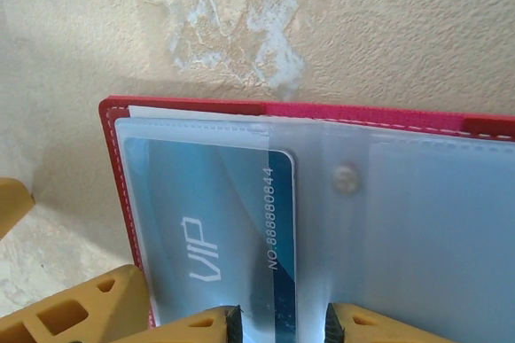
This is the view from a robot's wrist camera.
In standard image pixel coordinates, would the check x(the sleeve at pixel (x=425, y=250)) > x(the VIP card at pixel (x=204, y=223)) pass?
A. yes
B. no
A.
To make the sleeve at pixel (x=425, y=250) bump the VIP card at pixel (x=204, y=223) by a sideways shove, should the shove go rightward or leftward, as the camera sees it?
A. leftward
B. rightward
A.
